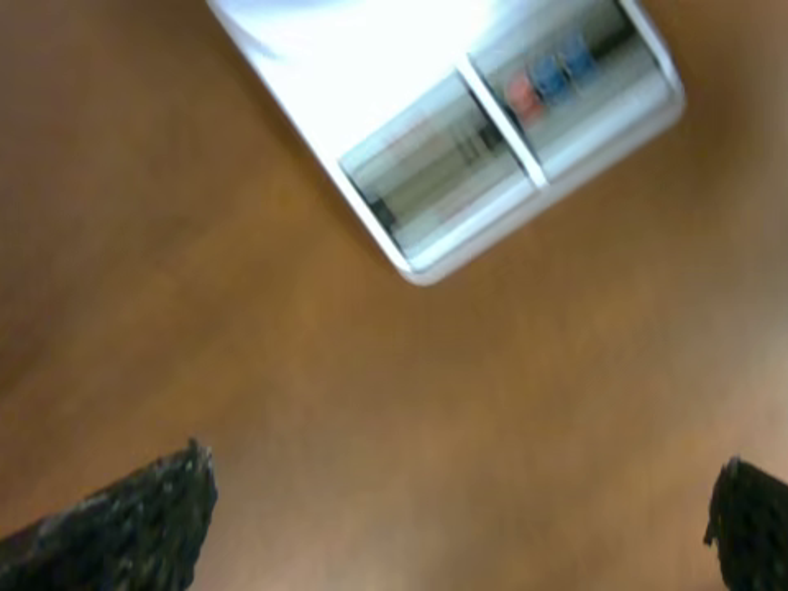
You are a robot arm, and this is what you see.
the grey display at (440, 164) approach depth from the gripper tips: 6.7in
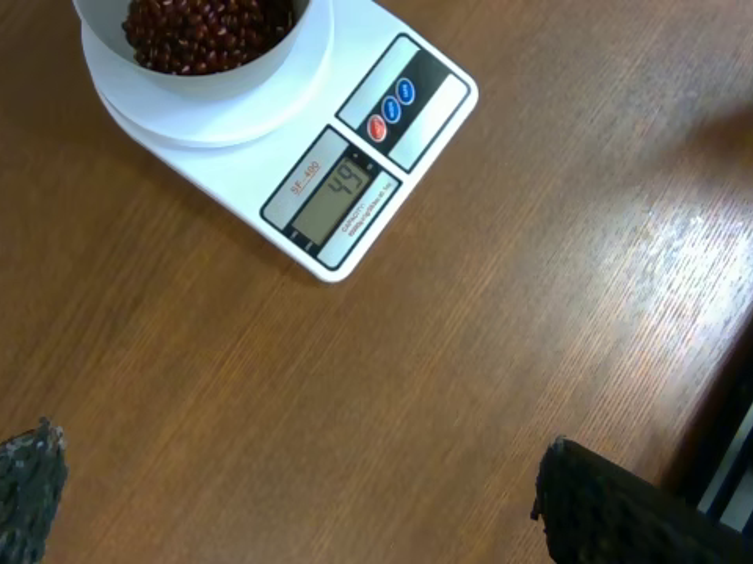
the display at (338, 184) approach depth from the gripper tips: 8.7in
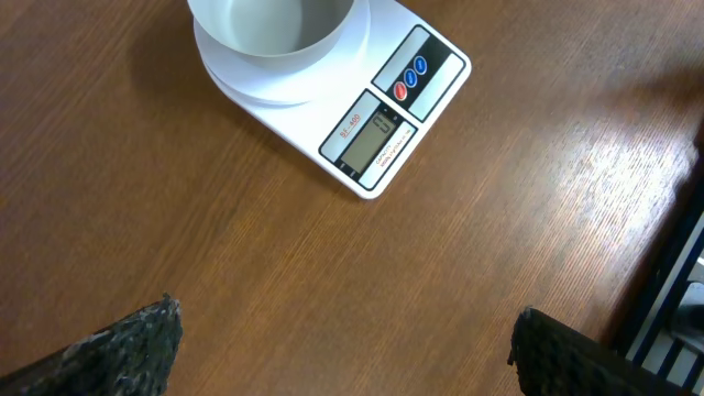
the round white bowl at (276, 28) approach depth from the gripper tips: 9.6in
